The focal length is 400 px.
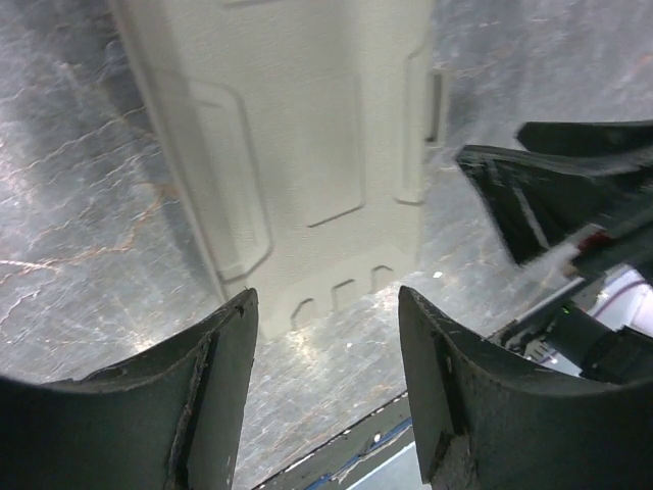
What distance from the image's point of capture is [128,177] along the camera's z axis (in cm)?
18.3

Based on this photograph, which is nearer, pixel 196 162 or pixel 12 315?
pixel 196 162

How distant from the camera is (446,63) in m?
0.24

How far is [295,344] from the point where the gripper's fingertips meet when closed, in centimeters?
16.2

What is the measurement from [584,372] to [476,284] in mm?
210

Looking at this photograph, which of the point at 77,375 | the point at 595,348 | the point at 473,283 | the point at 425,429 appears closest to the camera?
the point at 425,429

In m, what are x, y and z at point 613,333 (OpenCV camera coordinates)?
(0.338, 0.105, 0.476)

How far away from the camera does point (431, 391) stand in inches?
3.92

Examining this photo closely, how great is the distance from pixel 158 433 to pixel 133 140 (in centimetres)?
15.0

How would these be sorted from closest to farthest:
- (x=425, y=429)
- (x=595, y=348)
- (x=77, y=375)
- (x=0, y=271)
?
(x=425, y=429) < (x=0, y=271) < (x=77, y=375) < (x=595, y=348)

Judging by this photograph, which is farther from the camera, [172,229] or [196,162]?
[172,229]

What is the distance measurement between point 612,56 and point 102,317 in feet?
1.37

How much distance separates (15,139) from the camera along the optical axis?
0.507 ft

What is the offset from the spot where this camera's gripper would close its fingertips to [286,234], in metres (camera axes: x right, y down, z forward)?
(-0.020, -0.025, 0.038)

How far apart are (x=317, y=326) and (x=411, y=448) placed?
1.000ft

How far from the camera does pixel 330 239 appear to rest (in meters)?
0.20

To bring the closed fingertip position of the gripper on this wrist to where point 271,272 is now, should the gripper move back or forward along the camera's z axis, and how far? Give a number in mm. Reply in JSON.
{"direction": "forward", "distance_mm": 45}

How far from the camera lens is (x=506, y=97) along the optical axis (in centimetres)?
28.5

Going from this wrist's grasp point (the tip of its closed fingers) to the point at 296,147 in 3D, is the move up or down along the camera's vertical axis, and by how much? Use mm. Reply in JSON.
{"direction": "up", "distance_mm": 61}

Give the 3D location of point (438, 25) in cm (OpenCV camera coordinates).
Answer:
(6.0, -12.6, 22.6)

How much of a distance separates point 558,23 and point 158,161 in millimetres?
279

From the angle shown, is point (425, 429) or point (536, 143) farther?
point (536, 143)

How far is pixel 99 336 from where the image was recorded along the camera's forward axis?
0.705 feet

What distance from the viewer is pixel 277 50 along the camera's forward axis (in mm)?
143

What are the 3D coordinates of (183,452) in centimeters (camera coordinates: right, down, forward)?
(-2.8, 3.8, 7.4)

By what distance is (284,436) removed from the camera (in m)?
0.36

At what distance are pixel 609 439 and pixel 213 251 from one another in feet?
0.52
